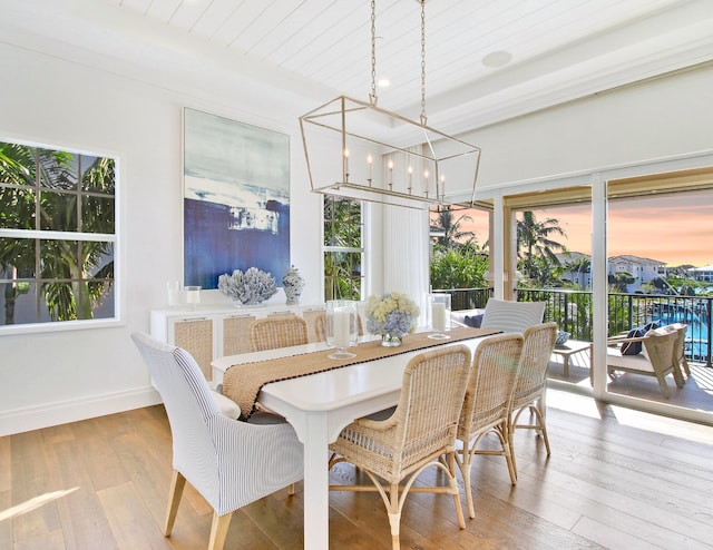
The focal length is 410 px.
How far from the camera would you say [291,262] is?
4.73m

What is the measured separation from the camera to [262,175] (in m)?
4.45

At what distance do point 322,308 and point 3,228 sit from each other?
9.14 feet

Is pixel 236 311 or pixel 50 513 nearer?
pixel 50 513

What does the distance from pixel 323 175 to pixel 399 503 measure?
4.09m

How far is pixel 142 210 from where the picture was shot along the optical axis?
370 cm

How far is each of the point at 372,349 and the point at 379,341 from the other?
0.77 feet

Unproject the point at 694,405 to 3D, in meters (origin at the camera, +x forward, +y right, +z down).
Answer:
(3.43, 2.86, 1.11)

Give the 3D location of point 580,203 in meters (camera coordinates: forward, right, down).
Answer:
(4.11, 2.27, -0.73)

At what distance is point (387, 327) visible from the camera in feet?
8.19

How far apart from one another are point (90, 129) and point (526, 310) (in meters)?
4.02

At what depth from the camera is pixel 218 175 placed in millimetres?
4133

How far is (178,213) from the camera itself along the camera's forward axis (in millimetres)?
3910

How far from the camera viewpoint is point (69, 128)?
11.0ft

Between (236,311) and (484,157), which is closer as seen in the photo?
(236,311)

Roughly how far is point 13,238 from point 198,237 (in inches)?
55.2

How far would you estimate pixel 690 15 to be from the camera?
9.37 ft

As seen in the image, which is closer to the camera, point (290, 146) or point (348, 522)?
point (348, 522)

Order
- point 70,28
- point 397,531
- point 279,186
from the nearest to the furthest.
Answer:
1. point 397,531
2. point 70,28
3. point 279,186

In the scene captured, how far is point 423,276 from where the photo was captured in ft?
17.6

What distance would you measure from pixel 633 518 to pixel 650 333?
2.17 metres

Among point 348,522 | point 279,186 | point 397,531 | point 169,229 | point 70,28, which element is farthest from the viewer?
point 279,186

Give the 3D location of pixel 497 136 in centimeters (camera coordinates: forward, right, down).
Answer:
(456, 158, -156)
